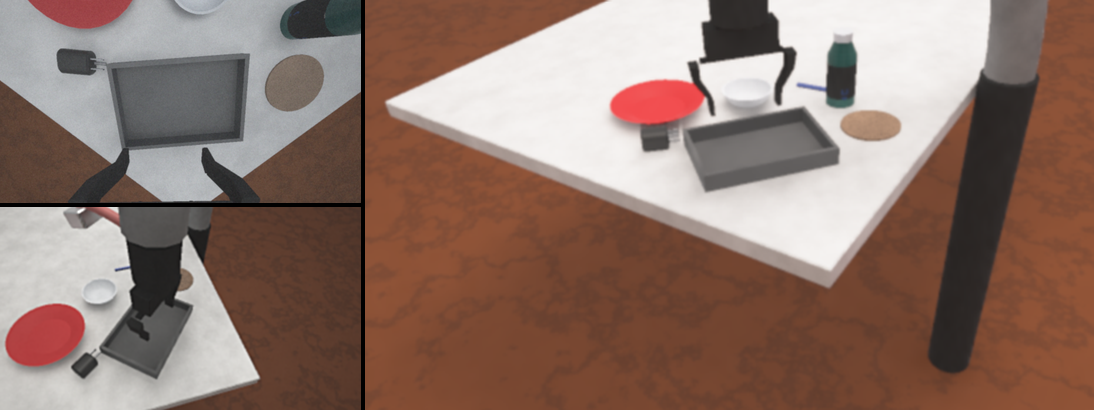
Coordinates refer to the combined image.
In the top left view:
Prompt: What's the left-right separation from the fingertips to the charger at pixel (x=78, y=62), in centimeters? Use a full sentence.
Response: Relative to the jaws, the side-to-side position of the charger at pixel (x=78, y=62) is 11.0 cm to the left.

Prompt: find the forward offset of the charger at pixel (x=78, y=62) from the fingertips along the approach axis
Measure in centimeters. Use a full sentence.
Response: Along the gripper's pointing direction, the charger at pixel (x=78, y=62) lies ahead of the fingertips by 6.1 cm.

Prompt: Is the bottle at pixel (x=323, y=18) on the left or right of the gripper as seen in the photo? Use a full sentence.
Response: Measured against the claw, the bottle at pixel (x=323, y=18) lies right.

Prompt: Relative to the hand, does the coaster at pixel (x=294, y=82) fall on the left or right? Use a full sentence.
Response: With respect to the fingers, the coaster at pixel (x=294, y=82) is located on the right.

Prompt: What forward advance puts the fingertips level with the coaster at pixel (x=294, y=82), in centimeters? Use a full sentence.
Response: Projected onto the approach axis, the distance from the fingertips to the coaster at pixel (x=294, y=82) comes to 9.1 cm.

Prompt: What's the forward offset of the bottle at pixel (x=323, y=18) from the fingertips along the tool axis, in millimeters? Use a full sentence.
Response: Counting only the direction the gripper points, the bottle at pixel (x=323, y=18) is ahead of the jaw tips by 25 mm.

